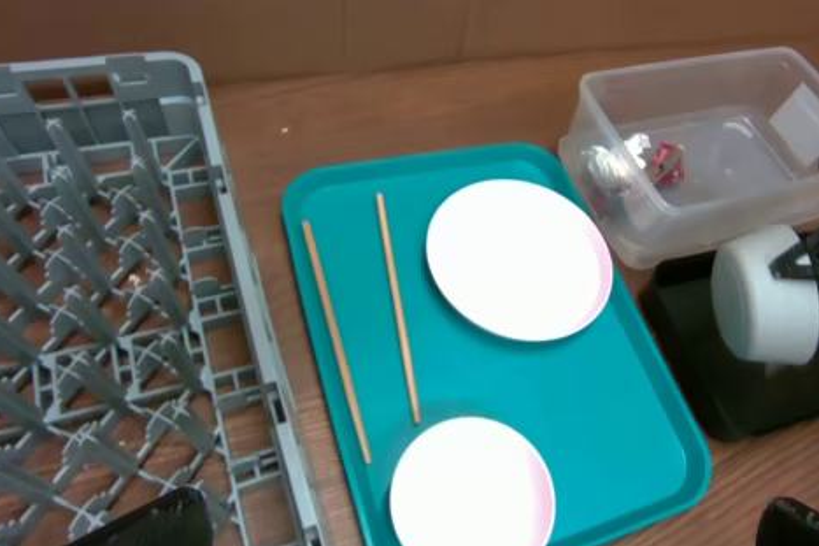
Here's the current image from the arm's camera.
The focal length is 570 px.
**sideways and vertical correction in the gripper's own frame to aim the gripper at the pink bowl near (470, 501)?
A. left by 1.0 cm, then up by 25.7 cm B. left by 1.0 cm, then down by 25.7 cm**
B

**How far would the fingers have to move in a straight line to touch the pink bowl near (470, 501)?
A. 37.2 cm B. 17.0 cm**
A

